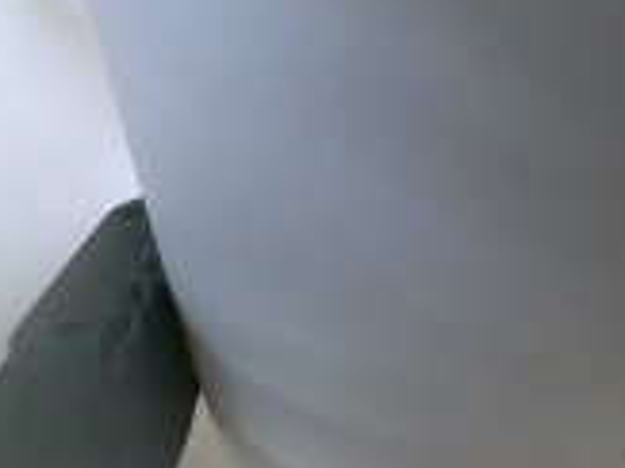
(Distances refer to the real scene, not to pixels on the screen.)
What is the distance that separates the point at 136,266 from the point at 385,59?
0.05 meters

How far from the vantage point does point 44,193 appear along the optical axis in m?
0.18

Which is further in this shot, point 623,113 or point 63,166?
point 63,166

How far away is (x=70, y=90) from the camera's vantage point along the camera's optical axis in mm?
195

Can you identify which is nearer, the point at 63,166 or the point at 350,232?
the point at 350,232

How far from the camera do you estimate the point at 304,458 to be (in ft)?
0.26

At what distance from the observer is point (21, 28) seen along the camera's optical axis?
0.21 m

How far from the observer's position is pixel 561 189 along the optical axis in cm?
4.9

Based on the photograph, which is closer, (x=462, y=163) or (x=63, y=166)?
(x=462, y=163)

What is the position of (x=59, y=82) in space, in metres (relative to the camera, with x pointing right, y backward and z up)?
(-0.059, -0.197, 0.036)

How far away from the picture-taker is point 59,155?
7.22 inches

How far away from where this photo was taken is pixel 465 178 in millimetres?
50

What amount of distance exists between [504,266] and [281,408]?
2.9 cm

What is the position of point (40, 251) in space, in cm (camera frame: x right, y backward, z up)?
(-5.4, -16.9, -0.3)

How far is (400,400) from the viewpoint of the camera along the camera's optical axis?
67 millimetres

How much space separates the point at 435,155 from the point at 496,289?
0.041 feet

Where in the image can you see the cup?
[508, 86]
